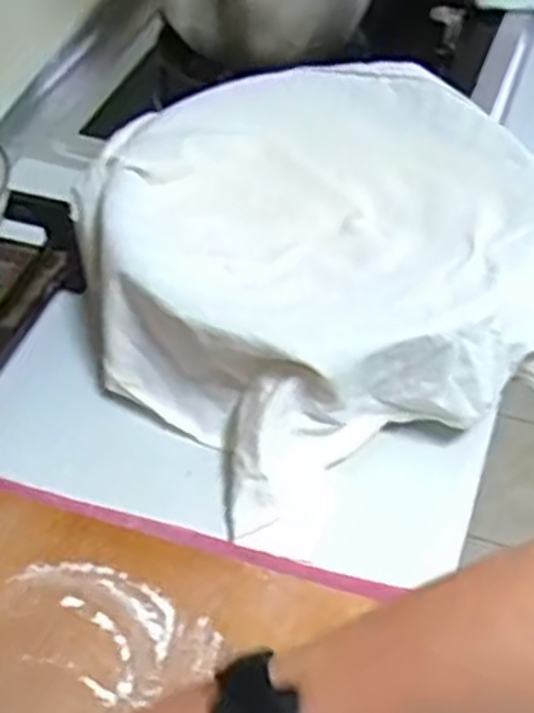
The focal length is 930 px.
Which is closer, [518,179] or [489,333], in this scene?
[489,333]

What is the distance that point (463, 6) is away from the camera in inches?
46.78

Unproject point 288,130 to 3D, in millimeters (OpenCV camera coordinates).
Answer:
(20, -201, 845)

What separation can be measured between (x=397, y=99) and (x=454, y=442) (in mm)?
328

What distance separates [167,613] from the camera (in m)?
0.613

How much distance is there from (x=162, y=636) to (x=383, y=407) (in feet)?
0.799

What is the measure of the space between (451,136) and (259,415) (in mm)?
322

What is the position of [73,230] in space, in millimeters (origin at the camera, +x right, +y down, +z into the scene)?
(-166, -107, 813)

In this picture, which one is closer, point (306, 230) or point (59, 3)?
point (306, 230)

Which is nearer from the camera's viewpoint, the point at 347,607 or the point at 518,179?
the point at 347,607

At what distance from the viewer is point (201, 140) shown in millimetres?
819

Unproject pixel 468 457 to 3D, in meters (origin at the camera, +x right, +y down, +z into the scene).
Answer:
(0.160, 0.081, 0.727)

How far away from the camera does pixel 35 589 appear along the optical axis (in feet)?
2.049

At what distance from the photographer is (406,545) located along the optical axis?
2.690ft

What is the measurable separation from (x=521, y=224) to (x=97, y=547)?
1.362ft

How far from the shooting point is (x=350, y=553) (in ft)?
2.781

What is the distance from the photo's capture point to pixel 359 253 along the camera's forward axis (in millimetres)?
759

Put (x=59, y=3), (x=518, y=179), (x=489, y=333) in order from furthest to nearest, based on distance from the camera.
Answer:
(x=59, y=3), (x=518, y=179), (x=489, y=333)

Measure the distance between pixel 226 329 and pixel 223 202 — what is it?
163 millimetres

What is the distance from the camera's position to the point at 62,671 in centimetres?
58.4

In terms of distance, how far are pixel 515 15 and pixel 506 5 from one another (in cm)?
1.9

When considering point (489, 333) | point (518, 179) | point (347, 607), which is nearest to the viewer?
point (347, 607)

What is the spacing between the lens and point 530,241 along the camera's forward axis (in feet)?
2.430
